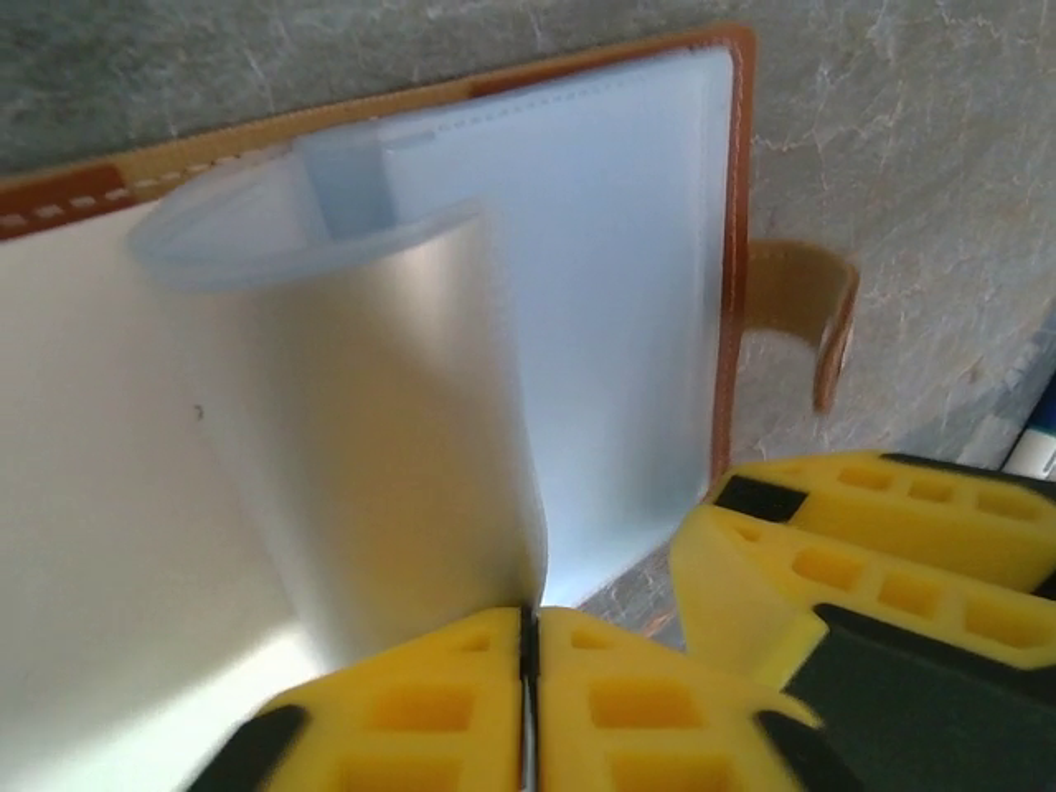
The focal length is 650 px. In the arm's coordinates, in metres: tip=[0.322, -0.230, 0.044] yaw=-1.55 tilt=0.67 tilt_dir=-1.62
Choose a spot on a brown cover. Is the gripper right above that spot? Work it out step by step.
Brown cover: pixel (38, 202)
Where the gripper would land: (485, 594)
Offset right in the picture ≈ -0.038 m
Offset up in the picture ≈ 0.063 m
Picture right, in the arm's axes = (cos(yaw), sin(yaw)) = (cos(-1.55), sin(-1.55)) = (0.021, -1.000)
Picture up, in the arm's axes = (-sin(yaw), cos(yaw)) = (1.000, 0.021)
Move = offset right * picture right + offset up * picture up = -0.038 * (0.021, -1.000) + 0.063 * (1.000, 0.021) = (0.062, 0.039) m
New position = tip + move = (0.322, -0.230) + (0.062, 0.039) = (0.384, -0.191) m
Length of the move = sqrt(0.062^2 + 0.039^2) = 0.073 m
Lined up (within 0.02 m)? 0.073 >= 0.02, so no
